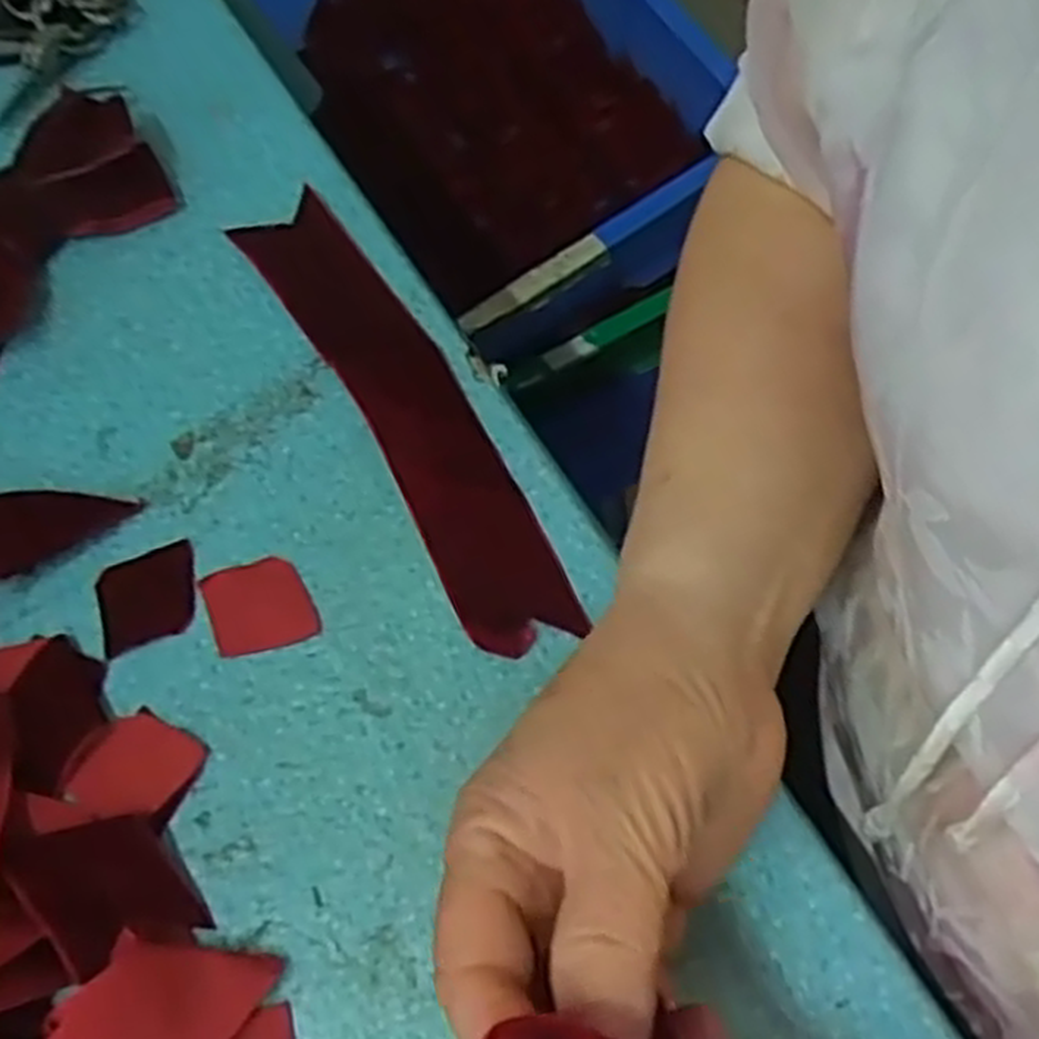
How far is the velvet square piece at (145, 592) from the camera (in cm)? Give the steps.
Opposite edges: (188, 542), (108, 658)
Actual size ≈ 4.9 cm
Apparent size = √((188 − 108)² + (658 − 542)²) = 141 px
Focal length ≈ 1060 px
Distance from the camera = focal length × actual size ÷ apparent size = 1060 × 4.9 ÷ 141 = 36.8 cm
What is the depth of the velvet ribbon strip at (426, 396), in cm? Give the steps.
Opposite edges: (305, 187), (574, 635)
Actual size ≈ 19.2 cm
Apparent size = √((574 − 305)² + (635 − 187)²) = 523 px
Distance from the camera = focal length × actual size ÷ apparent size = 1060 × 19.2 ÷ 523 = 38.9 cm
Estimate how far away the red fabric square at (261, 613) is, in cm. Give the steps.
Opposite edges: (209, 621), (309, 592)
Actual size ≈ 3.5 cm
Apparent size = √((309 − 209)² + (621 − 592)²) = 104 px
Distance from the camera = focal length × actual size ÷ apparent size = 1060 × 3.5 ÷ 104 = 35.7 cm
